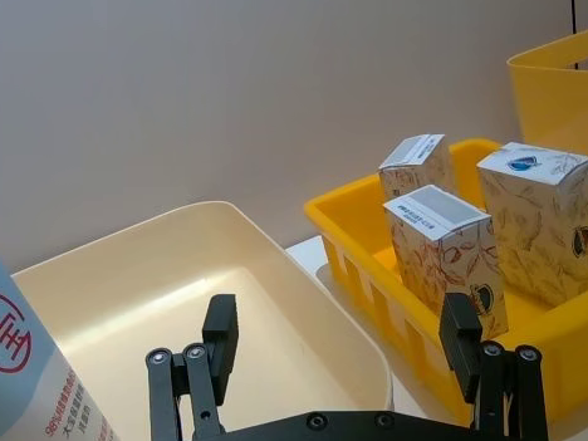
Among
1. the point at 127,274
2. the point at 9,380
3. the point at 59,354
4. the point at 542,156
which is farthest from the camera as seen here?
the point at 127,274

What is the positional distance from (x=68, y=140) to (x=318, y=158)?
0.229 m

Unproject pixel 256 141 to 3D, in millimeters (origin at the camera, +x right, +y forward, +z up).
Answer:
(-35, 477, 76)

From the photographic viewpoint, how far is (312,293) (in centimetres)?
29.4

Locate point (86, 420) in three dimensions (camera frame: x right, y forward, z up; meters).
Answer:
(-0.095, 0.231, -0.092)

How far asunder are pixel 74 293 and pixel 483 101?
18.19 inches

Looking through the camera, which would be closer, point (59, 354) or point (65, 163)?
point (59, 354)

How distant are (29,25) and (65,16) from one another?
2.7 cm

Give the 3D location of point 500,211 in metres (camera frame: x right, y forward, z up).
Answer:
(0.135, 0.315, 0.006)

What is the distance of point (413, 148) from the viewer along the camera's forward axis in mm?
366

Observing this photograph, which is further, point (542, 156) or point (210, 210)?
point (210, 210)

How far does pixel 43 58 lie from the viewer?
0.401 metres

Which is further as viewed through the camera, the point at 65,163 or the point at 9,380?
the point at 65,163

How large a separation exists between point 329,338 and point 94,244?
0.258 metres

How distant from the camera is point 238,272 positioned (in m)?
0.476

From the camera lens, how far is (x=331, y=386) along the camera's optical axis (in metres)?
0.312

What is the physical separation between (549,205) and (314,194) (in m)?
0.271

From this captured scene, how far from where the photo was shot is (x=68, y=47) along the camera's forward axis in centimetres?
40.4

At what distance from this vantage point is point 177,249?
18.66 inches

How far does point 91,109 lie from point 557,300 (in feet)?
1.273

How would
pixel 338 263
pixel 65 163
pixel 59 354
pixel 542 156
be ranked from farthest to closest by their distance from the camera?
pixel 65 163, pixel 338 263, pixel 542 156, pixel 59 354

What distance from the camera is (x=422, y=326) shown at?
0.789 feet

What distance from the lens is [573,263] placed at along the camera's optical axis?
0.951ft
